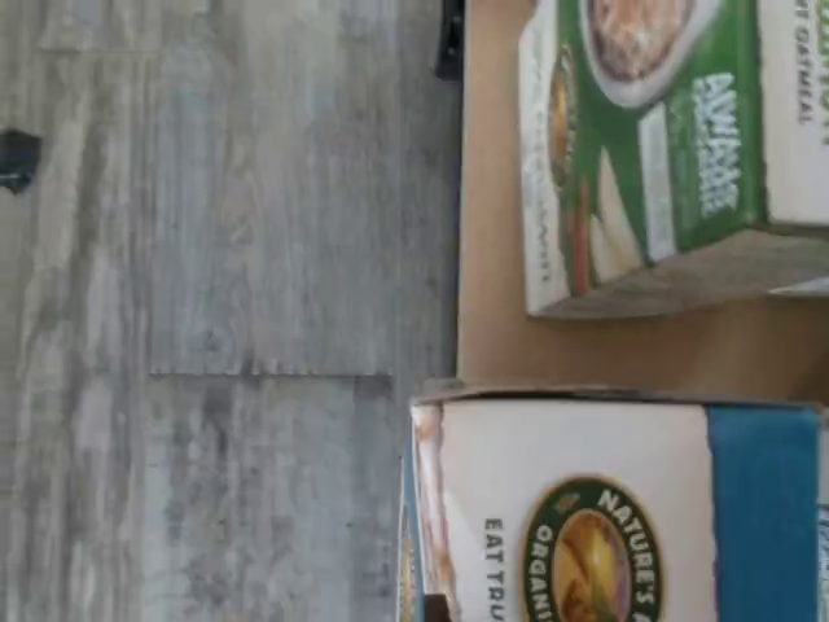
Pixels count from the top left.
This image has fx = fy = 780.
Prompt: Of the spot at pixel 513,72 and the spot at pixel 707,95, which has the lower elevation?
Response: the spot at pixel 513,72

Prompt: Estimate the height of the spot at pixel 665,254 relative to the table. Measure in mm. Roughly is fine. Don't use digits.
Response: one hundred sixty millimetres

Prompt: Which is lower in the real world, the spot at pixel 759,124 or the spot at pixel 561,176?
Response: the spot at pixel 561,176

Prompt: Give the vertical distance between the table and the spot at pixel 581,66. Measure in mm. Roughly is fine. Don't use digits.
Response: one hundred eight millimetres

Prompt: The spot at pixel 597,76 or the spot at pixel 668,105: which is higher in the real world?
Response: the spot at pixel 668,105

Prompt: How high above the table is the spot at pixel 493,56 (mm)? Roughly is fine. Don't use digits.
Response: zero millimetres

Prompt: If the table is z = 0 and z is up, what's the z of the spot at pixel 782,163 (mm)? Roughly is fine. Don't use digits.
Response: two hundred one millimetres

